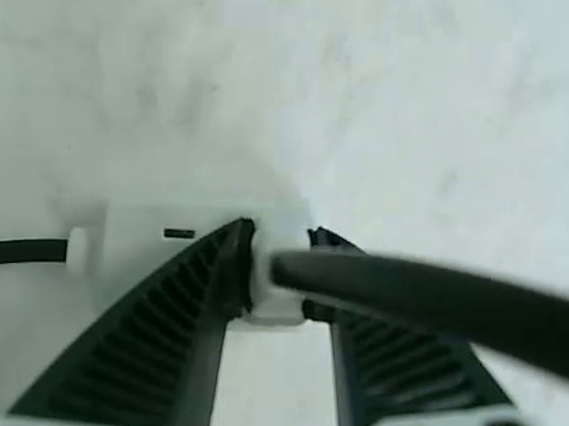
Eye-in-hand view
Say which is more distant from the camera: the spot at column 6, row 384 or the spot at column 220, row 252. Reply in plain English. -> Out of the spot at column 6, row 384 and the spot at column 220, row 252, the one further from the camera is the spot at column 6, row 384.
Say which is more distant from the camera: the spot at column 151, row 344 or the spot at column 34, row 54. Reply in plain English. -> Out of the spot at column 151, row 344 and the spot at column 34, row 54, the one further from the camera is the spot at column 34, row 54.
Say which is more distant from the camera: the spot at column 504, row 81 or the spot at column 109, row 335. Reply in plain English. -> Out of the spot at column 504, row 81 and the spot at column 109, row 335, the one further from the camera is the spot at column 504, row 81.
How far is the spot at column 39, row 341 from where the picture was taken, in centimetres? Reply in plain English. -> The range from the camera to the spot at column 39, row 341 is 14.8cm.
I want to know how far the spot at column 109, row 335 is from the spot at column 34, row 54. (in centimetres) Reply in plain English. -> A string stretched from the spot at column 109, row 335 to the spot at column 34, row 54 would measure 8.3cm.
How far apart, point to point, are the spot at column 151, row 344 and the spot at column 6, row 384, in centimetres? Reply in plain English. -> The spot at column 151, row 344 and the spot at column 6, row 384 are 6.7cm apart.
